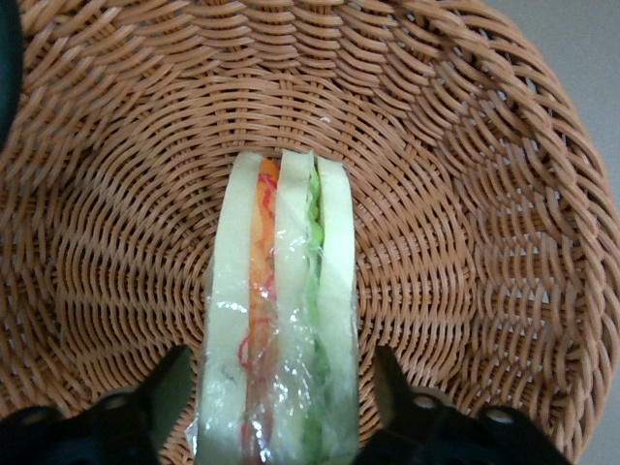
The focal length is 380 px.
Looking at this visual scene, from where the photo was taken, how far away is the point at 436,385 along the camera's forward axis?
196 mm

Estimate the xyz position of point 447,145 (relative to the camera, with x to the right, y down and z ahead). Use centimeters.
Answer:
(6.0, -4.1, 16.7)

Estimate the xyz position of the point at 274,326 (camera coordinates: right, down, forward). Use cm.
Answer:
(-1.2, 2.8, 11.6)

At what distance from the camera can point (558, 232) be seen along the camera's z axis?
0.475 feet

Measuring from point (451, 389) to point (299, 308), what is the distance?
0.119m

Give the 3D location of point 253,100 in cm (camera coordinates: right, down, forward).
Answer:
(-2.8, -6.4, 17.5)

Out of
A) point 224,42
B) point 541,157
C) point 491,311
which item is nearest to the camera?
point 541,157

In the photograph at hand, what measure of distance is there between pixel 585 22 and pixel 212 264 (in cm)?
20.3

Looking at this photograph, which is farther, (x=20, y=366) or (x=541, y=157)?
(x=20, y=366)

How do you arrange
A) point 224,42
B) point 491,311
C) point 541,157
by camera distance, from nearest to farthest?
point 541,157 → point 224,42 → point 491,311

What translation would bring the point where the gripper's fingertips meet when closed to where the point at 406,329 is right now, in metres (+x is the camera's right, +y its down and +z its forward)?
(0.059, -0.006, 0.025)

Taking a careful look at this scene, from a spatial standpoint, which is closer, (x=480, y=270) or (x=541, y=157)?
(x=541, y=157)

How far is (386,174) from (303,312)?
0.278 ft

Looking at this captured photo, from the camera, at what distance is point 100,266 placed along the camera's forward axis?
18.9cm

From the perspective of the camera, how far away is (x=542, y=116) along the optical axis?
129 millimetres

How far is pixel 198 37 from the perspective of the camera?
0.516 feet

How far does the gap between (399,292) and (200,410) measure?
0.372ft

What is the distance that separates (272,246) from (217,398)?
50 mm

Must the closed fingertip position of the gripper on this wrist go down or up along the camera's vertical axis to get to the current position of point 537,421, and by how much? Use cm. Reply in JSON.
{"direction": "down", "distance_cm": 2.5}

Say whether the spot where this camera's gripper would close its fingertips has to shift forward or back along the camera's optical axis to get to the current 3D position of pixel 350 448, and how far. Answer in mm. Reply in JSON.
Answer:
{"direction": "back", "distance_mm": 53}

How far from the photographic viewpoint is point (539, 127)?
13.0 cm

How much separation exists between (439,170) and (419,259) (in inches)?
1.70

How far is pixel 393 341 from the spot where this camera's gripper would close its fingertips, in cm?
5.8

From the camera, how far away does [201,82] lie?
0.172 metres

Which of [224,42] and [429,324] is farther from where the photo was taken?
[429,324]

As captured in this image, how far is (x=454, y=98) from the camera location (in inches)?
5.94

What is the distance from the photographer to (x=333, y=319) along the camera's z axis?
0.123m
